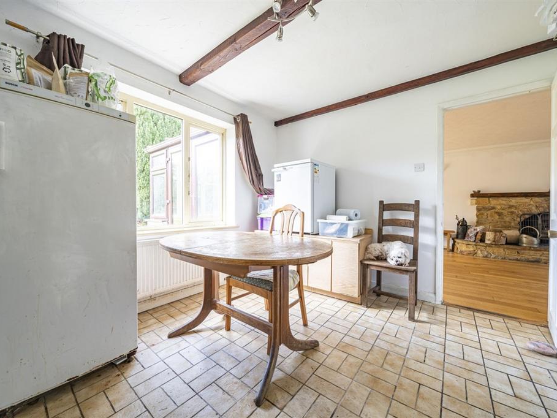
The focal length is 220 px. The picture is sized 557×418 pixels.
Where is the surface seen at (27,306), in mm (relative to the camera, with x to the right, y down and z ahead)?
(-1284, 501, 1171)

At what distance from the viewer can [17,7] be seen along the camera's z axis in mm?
1596

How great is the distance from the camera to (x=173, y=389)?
4.32 ft

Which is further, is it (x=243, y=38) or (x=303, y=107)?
(x=303, y=107)

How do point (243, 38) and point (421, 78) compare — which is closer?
point (243, 38)

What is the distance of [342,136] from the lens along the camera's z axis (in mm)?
3160

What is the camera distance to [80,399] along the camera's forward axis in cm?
127

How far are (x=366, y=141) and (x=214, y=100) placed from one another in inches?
81.4

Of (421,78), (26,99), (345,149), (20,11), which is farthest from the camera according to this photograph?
(345,149)

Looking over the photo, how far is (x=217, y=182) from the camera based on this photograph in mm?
3289

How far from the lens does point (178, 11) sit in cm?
170

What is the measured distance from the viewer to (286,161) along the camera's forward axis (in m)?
3.75

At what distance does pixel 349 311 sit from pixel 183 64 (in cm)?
310

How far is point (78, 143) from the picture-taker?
1321 mm

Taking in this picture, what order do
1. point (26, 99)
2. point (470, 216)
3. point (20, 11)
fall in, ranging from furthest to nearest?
point (470, 216), point (20, 11), point (26, 99)

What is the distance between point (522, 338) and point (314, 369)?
1.78m

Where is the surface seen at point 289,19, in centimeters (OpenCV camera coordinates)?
(8, -129, 152)

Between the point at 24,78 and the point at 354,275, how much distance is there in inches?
115

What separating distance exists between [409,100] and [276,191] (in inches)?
76.8

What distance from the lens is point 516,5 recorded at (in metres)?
1.58

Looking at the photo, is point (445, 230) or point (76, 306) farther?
point (445, 230)

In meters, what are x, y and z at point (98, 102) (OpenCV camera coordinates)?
(-1.18, -0.70, 1.49)

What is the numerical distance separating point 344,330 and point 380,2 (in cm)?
257
